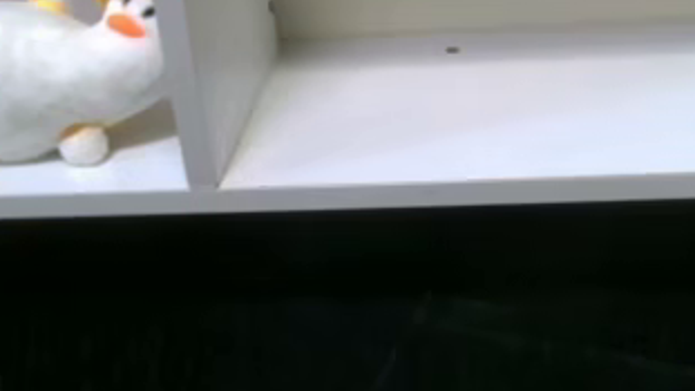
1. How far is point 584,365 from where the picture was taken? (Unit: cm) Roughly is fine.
Depth: 33 cm.
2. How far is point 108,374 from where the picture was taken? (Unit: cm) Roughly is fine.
Depth: 36 cm.
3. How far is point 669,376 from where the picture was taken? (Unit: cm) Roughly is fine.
Depth: 32 cm.
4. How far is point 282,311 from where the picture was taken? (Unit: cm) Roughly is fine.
Depth: 38 cm.
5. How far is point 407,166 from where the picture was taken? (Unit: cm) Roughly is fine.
Depth: 32 cm.
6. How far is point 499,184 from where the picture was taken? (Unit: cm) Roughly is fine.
Depth: 31 cm.
